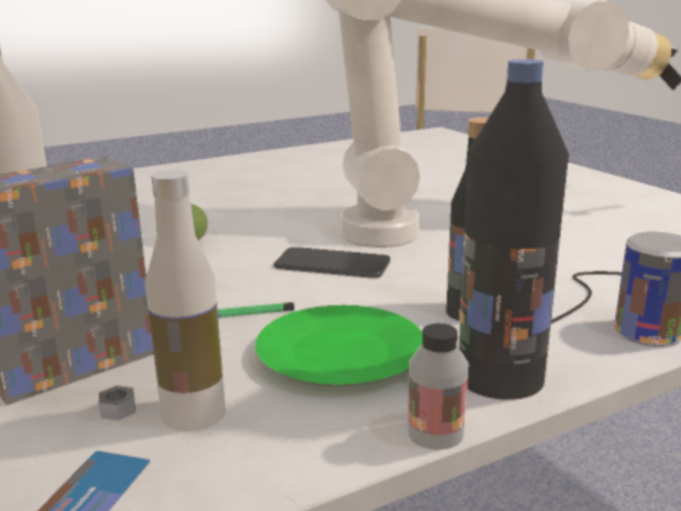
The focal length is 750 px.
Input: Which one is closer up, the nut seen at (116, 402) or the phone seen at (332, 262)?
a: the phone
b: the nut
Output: b: the nut
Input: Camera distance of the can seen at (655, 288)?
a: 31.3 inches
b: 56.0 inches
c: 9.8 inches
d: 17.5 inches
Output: a: 31.3 inches
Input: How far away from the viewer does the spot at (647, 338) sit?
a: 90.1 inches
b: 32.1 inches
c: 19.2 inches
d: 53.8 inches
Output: b: 32.1 inches
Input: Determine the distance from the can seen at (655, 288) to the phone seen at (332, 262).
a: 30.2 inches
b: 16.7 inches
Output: b: 16.7 inches
